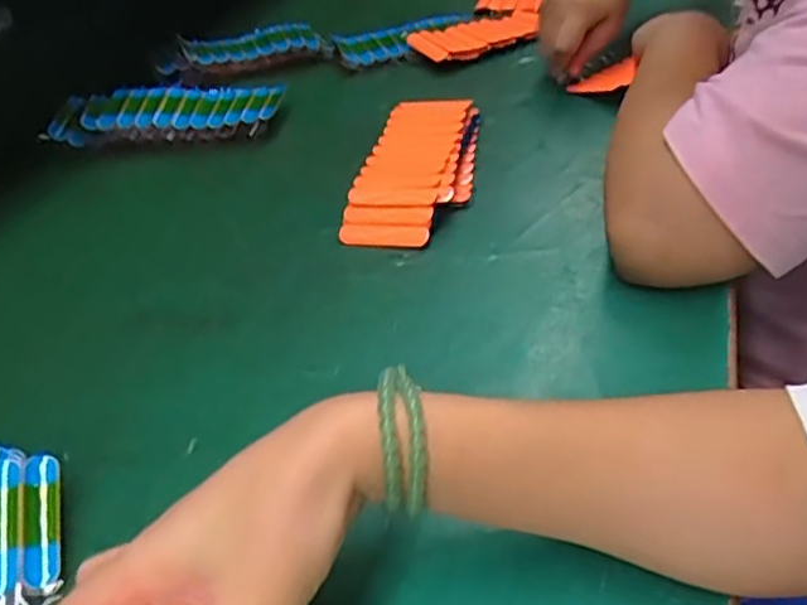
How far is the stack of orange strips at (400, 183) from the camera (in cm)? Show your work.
Opposite edges: (409, 101), (409, 249)
True size ≈ 11.0 cm
Apparent size = 249 - 101 = 148 px
Focal length ≈ 750 px
Distance from the camera = focal length × true size / apparent size = 750 × 11.0 / 148 = 55.7 cm
